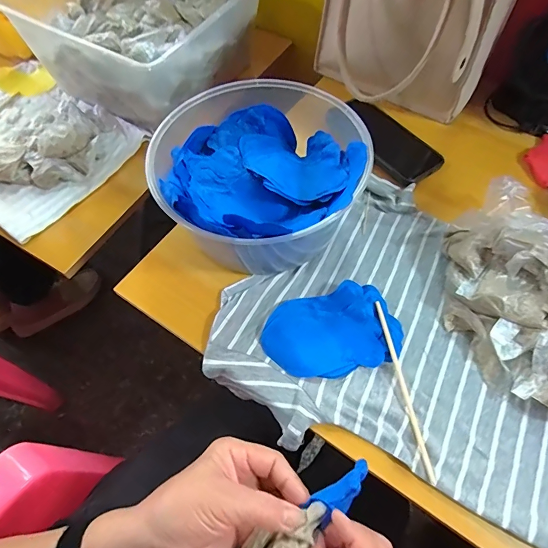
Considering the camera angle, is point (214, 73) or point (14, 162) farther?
point (214, 73)

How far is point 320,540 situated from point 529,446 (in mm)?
214

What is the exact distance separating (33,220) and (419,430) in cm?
54.5

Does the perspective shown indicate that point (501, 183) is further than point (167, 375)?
No

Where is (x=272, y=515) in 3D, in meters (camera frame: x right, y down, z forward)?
(-0.001, 0.168, 0.271)

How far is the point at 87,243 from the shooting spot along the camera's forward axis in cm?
52.5

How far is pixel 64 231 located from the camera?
21.23 inches

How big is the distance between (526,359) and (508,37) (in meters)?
0.452

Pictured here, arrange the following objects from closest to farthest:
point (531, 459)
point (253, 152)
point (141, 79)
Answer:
point (531, 459) < point (253, 152) < point (141, 79)

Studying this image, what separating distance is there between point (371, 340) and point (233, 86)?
0.330 m

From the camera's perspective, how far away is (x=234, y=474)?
29.5 centimetres

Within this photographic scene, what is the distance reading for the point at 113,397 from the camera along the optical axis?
0.915 m

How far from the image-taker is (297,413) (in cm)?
36.2

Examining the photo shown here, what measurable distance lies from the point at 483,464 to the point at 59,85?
81.0 cm

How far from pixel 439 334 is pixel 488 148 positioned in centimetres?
29.9

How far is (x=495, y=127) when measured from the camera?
1.845 feet

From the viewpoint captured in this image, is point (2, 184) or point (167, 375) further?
point (167, 375)

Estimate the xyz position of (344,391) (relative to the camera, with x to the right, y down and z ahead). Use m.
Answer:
(0.067, 0.113, 0.374)

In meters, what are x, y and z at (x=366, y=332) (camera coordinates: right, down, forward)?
(0.093, 0.059, 0.392)

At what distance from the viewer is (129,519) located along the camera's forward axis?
267 millimetres

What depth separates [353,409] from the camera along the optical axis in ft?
1.186

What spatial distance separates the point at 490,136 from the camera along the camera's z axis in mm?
552

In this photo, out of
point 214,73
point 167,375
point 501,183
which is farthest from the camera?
point 167,375
